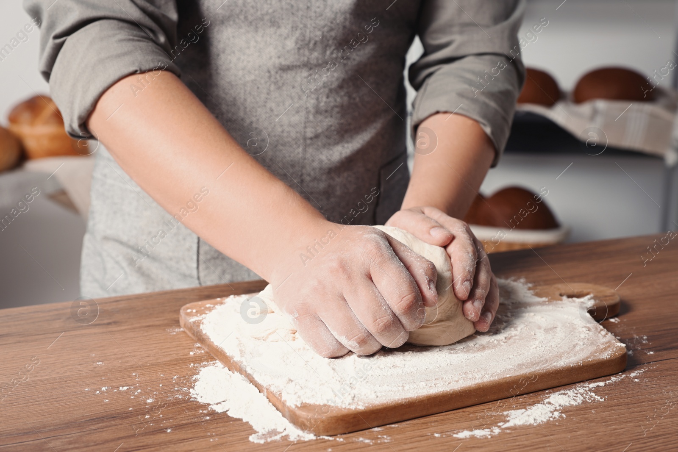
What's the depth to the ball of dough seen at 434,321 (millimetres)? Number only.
758

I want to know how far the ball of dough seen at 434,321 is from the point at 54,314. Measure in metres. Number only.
0.393

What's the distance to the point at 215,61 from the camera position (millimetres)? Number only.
952

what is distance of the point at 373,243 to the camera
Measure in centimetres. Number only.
72.2

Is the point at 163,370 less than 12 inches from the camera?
no

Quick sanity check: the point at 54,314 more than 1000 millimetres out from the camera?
no

